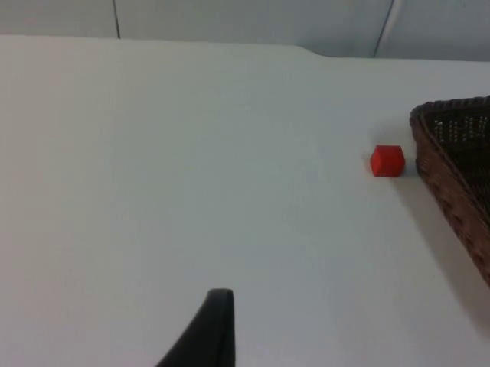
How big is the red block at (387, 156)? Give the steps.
Actual span ~ 3.7 cm
Opposite edges: (387, 145), (387, 177)
Span in the image = 177 - 145 = 32 px
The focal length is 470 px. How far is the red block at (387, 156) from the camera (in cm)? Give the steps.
Depth = focal length * actual span / span in the image = 470 * 3.7 / 32 = 54.3 cm
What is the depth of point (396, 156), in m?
0.55
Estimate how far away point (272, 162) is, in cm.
56.6
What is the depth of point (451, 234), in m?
0.52
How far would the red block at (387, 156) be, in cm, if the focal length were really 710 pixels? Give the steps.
Depth = focal length * actual span / span in the image = 710 * 3.7 / 32 = 82.1 cm
